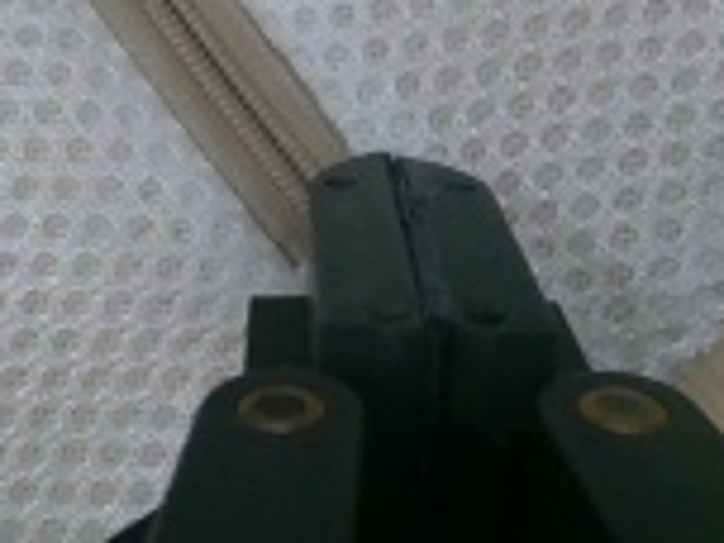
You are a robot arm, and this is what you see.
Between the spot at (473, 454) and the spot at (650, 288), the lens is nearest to the spot at (473, 454).
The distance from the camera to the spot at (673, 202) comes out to 112 millimeters.
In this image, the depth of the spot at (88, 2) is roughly 117 millimeters.
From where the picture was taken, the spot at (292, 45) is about 115 millimeters away.
